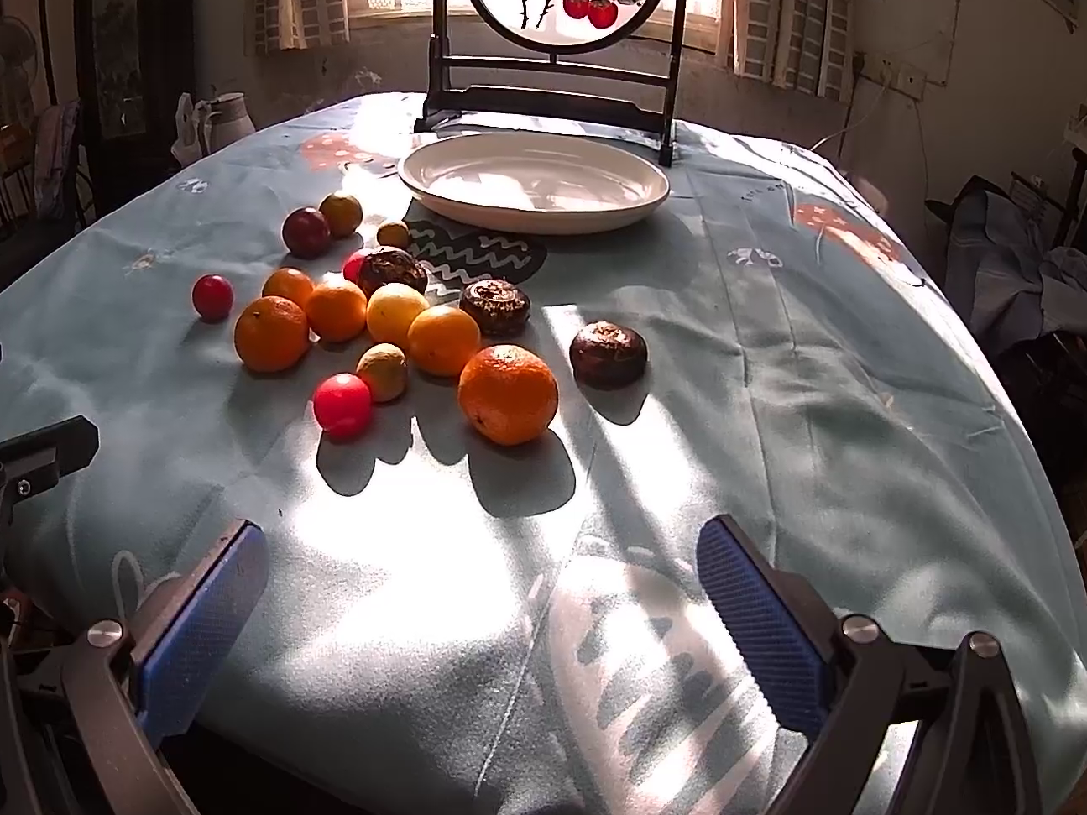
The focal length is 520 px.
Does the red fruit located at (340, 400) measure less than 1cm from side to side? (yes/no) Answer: No
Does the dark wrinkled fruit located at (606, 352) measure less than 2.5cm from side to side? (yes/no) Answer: No
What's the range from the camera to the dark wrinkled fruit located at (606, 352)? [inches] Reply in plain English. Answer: The estimated depth of the dark wrinkled fruit located at (606, 352) from the camera is 10.4in.
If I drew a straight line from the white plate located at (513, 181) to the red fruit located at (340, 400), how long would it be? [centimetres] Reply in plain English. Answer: The actual distance between the white plate located at (513, 181) and the red fruit located at (340, 400) is close to 35.2cm.
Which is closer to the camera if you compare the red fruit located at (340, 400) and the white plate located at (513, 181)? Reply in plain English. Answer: Looking at the red fruit located at (340, 400) and the white plate located at (513, 181), what sits nearer the lens is the red fruit.
